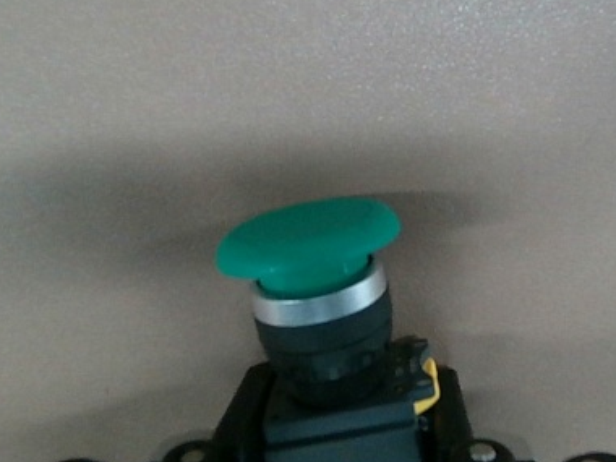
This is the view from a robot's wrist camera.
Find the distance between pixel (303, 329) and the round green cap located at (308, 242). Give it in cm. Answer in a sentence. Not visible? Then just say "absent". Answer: The actual distance between pixel (303, 329) and the round green cap located at (308, 242) is close to 1.8 centimetres.
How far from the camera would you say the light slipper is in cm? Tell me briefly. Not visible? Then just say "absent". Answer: absent
